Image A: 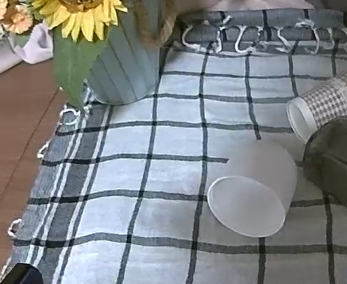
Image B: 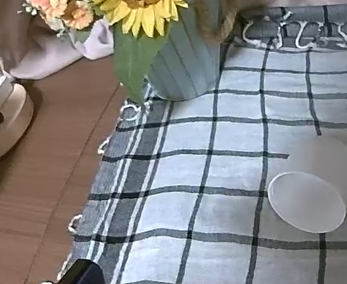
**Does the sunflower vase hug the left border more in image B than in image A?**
No

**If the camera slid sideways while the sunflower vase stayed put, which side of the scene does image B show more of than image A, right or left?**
Left

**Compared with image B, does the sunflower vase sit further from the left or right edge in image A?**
Right

